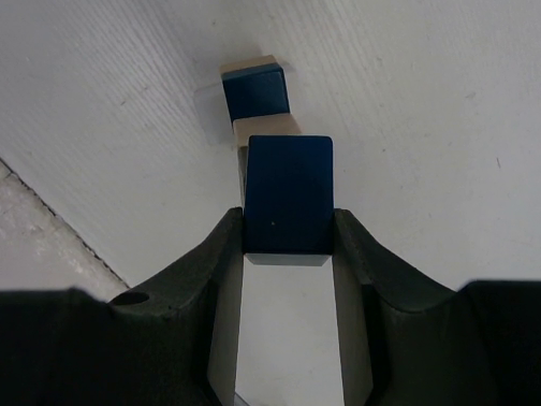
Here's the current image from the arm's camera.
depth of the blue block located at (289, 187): 144 mm
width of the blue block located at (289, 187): 29 mm
